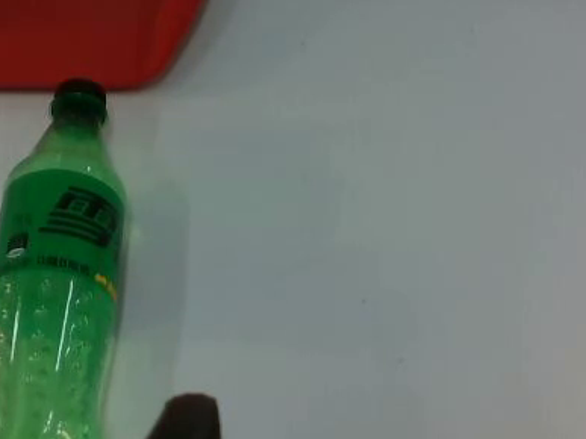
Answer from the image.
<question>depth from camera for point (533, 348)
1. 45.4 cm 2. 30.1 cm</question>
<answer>1</answer>
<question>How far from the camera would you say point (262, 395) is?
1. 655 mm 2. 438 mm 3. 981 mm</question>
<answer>2</answer>
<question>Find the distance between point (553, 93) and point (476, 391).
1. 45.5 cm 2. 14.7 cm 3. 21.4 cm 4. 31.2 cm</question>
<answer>3</answer>
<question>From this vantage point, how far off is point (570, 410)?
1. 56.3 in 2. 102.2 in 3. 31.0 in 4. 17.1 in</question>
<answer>4</answer>
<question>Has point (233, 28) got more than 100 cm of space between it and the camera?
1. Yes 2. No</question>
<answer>2</answer>
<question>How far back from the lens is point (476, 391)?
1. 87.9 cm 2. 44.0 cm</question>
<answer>2</answer>
